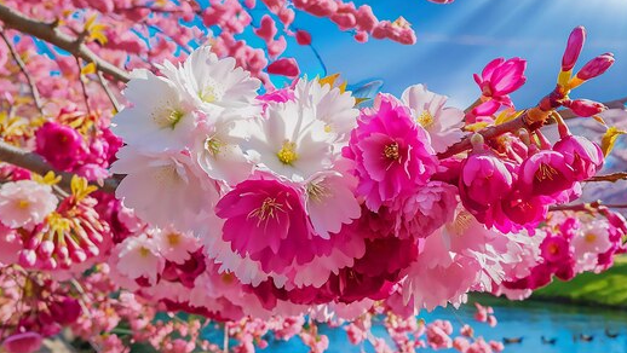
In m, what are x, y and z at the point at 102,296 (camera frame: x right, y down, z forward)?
(-1.05, 0.60, 2.84)

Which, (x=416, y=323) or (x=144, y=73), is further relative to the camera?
(x=416, y=323)

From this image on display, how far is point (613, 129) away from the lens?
303mm

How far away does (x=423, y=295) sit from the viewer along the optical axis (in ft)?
1.44

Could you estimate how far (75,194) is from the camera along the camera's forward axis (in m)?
0.80

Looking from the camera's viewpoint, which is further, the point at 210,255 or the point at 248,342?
the point at 248,342

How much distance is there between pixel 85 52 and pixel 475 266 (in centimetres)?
86

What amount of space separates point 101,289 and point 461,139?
8.78 feet

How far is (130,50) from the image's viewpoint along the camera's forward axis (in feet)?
8.07

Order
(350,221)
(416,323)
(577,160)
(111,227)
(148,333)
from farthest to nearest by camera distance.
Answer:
(148,333)
(416,323)
(111,227)
(350,221)
(577,160)

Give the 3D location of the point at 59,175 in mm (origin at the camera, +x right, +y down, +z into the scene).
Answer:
(-367, -1, 831)

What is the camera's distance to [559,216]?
108 centimetres

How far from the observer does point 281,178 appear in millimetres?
331

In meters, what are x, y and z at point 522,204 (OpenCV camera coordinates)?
(0.12, 0.02, 0.33)

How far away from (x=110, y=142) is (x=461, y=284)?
68 centimetres

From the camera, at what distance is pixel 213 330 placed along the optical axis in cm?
568

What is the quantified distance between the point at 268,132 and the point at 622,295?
22.1ft

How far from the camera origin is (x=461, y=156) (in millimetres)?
366

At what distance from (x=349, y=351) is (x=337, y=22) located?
3927 mm

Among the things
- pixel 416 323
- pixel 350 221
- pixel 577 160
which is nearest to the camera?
pixel 577 160

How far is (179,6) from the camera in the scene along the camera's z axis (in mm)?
2319

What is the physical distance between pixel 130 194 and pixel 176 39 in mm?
2595

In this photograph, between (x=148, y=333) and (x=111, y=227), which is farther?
(x=148, y=333)
